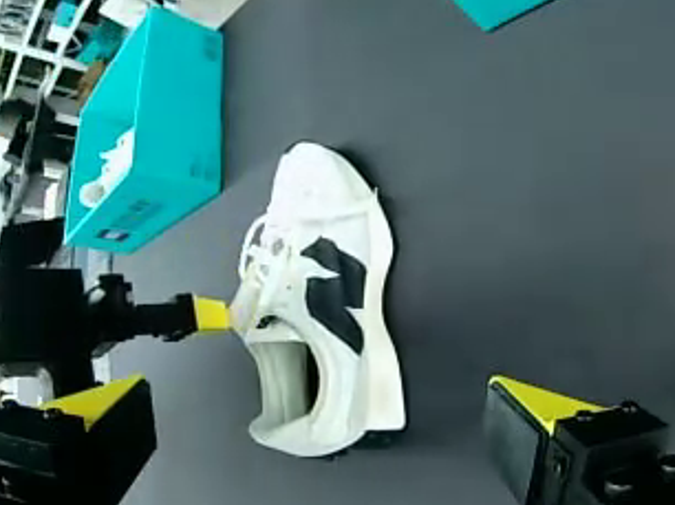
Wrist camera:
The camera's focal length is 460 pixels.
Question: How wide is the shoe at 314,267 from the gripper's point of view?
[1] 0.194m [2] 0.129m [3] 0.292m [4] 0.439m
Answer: 2

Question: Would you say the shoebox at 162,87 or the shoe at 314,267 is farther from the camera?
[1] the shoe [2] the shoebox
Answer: 2

